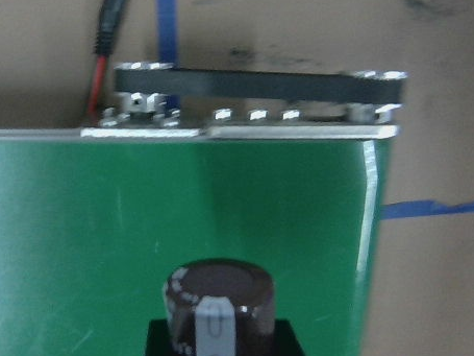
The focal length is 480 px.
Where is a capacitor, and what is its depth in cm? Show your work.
Location: (220, 331)
Endpoints: (171, 339), (273, 339)
Span in the image = 273 - 171 = 102 px
True span ≈ 2.8 cm
Distance from the camera = focal length × true span / span in the image = 480 × 2.8 / 102 = 13.2 cm
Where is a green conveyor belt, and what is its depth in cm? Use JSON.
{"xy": [106, 233], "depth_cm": 23.6}
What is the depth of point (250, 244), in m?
0.243
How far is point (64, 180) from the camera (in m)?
0.228
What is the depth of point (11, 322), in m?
0.243
